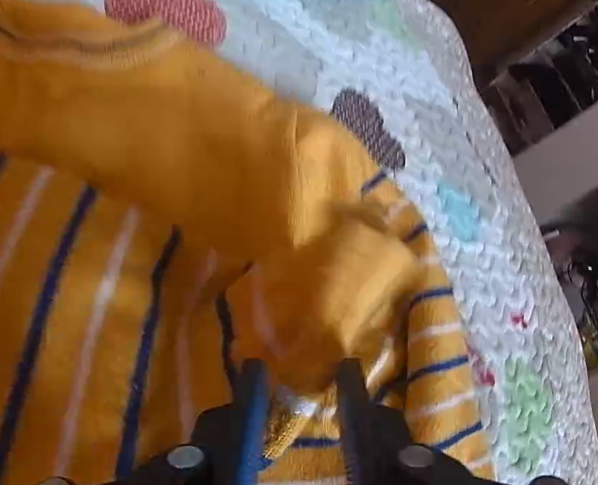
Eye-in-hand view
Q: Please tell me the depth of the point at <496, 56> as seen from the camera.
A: 214.4 cm.
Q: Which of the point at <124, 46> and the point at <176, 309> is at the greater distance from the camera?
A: The point at <124, 46>.
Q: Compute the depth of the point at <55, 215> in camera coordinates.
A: 13.8 cm.
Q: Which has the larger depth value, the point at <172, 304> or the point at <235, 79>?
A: The point at <235, 79>.
